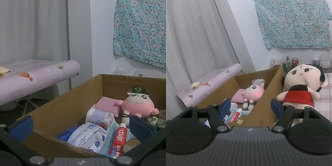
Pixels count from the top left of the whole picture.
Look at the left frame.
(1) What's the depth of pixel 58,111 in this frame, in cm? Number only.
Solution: 34.6
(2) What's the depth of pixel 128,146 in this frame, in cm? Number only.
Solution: 26.4
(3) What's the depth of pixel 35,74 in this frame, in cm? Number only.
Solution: 80.9
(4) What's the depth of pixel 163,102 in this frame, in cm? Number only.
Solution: 41.5
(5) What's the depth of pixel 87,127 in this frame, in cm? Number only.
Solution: 31.3
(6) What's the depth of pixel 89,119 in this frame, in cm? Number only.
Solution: 38.1
